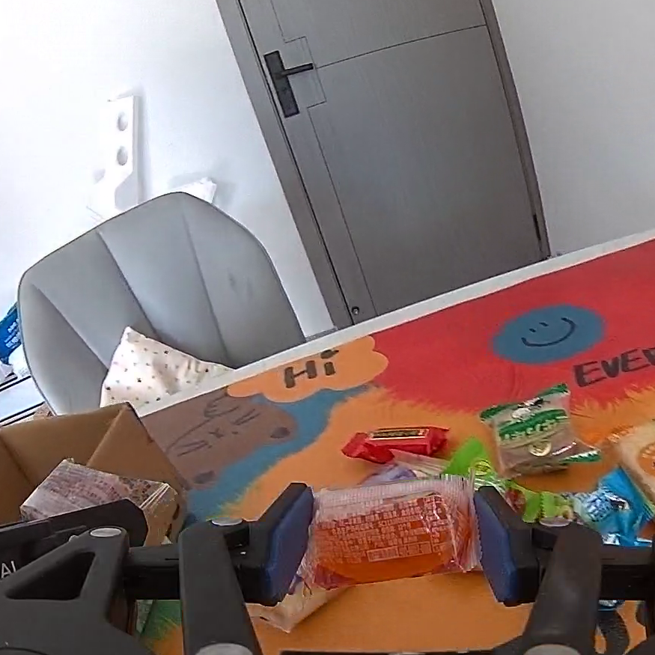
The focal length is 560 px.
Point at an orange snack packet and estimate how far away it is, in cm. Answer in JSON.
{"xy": [393, 532], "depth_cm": 12.5}
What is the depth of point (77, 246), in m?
0.850
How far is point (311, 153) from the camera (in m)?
1.724
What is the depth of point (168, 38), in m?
1.465
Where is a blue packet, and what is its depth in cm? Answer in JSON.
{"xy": [608, 505], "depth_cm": 25.0}
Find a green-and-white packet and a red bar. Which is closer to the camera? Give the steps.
Green-and-white packet: pixel (532, 436), depth ≈ 31.5 cm
Red bar: pixel (393, 442), depth ≈ 35.4 cm
Depths: 31.5 < 35.4
Closer: green-and-white packet
